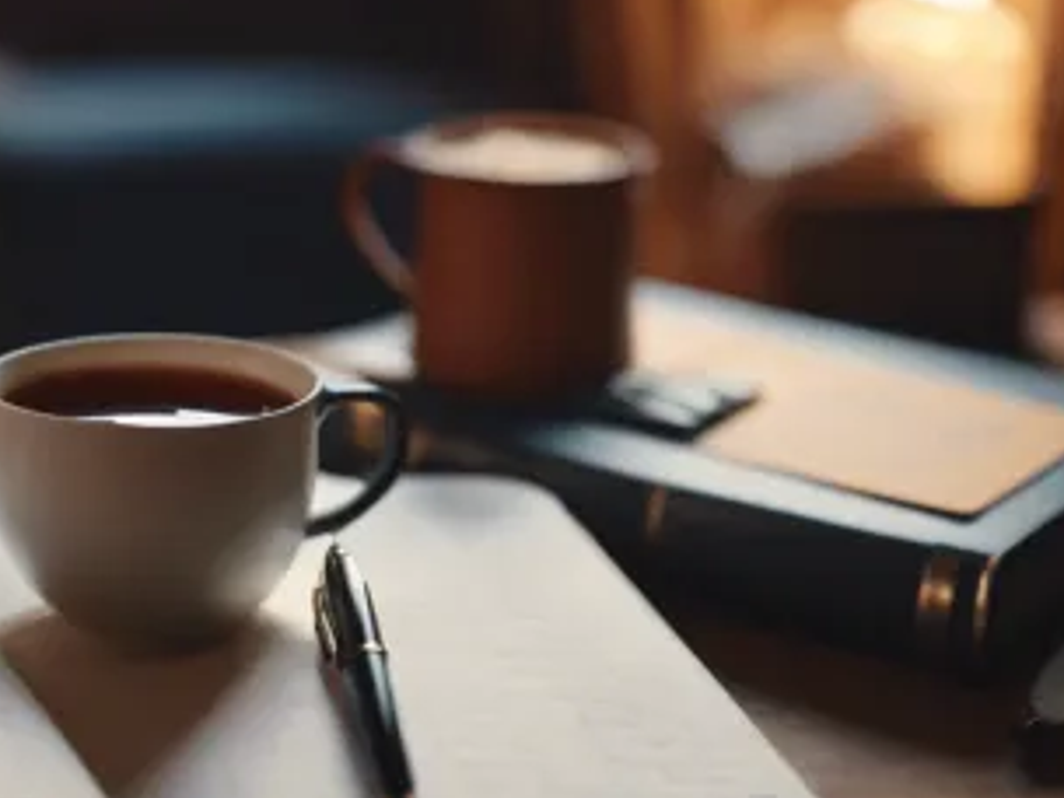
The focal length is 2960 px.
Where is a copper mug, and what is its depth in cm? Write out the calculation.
Pixel: (512, 250)
Edge pixels: (488, 117), (540, 397)
Span in the image = √((540 - 488)² + (397 - 117)²) = 285 px
Physical span ≈ 9.2 cm
Distance from the camera = focal length · physical span / span in the image = 2960 · 9.2 / 285 = 95.6 cm
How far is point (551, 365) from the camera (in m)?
0.956
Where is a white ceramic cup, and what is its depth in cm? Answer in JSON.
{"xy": [162, 488], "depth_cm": 74.6}
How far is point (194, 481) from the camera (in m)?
0.745
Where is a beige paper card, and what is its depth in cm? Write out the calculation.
Pixel: (866, 418)
Edge pixels: (638, 358), (1058, 460)
Span in the image = √((1058 - 638)² + (460 - 358)²) = 432 px
Physical span ≈ 13.3 cm
Distance from the camera = focal length · physical span / span in the image = 2960 · 13.3 / 432 = 91.1 cm
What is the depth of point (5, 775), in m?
0.670
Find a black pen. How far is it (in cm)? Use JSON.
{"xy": [365, 677], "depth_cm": 72.6}
